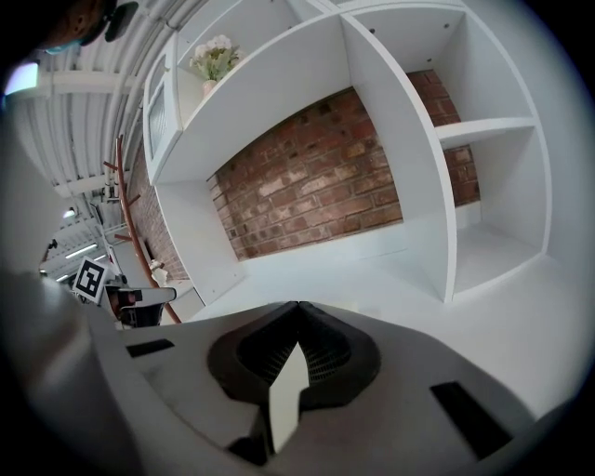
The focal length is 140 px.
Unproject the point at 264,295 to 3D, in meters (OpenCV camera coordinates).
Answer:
(-0.109, 0.196, 0.432)

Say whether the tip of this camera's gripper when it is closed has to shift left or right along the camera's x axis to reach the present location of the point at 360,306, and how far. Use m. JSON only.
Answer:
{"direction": "right", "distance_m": 0.133}

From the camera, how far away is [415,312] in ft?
0.591

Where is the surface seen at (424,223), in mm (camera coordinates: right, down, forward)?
(236, -22, 210)

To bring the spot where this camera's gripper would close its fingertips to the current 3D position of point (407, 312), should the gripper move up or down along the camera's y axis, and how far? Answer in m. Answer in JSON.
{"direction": "down", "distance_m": 0.082}

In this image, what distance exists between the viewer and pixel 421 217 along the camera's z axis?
216 millimetres

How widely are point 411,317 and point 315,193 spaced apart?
44.5 centimetres

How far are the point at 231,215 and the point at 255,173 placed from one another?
0.256m

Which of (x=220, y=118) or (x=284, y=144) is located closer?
(x=220, y=118)

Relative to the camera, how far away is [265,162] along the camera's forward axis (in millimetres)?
522

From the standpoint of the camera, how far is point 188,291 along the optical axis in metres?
0.839

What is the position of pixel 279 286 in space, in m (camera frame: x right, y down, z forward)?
(-0.062, 0.173, 0.452)

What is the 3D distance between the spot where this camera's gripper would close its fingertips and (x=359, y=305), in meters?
0.220

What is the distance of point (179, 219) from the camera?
450 millimetres

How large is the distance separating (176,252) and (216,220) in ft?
3.344

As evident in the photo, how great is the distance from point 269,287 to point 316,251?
208 millimetres

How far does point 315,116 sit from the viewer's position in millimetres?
400

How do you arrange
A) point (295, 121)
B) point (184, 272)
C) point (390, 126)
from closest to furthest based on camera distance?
point (390, 126), point (295, 121), point (184, 272)

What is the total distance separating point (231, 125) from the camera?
12.35 inches

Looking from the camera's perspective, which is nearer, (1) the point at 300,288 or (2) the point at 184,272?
(1) the point at 300,288

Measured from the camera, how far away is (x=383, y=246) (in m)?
0.378

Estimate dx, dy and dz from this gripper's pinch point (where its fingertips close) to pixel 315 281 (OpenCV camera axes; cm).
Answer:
(6.0, 8.5, 29.9)

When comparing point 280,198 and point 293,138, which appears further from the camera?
point 280,198

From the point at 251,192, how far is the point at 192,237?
12.17 inches

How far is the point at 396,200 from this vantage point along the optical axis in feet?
1.304

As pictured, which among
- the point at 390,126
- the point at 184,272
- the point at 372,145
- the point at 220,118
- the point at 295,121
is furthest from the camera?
the point at 184,272
